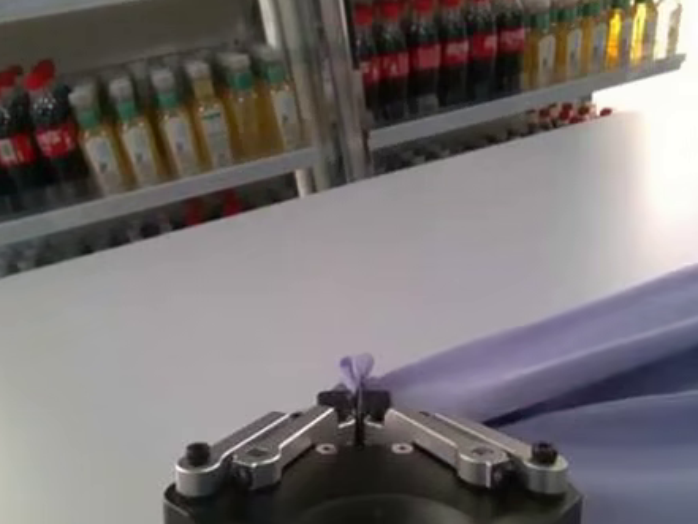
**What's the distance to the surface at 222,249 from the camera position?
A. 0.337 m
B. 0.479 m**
B

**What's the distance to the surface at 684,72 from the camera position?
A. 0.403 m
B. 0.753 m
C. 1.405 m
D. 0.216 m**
C

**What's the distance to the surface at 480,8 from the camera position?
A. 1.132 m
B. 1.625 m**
A

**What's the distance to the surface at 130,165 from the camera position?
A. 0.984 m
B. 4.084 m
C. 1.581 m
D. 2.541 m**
A

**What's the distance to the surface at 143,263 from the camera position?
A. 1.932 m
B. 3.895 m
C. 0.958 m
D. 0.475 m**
D

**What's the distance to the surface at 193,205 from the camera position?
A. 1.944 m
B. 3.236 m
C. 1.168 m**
C

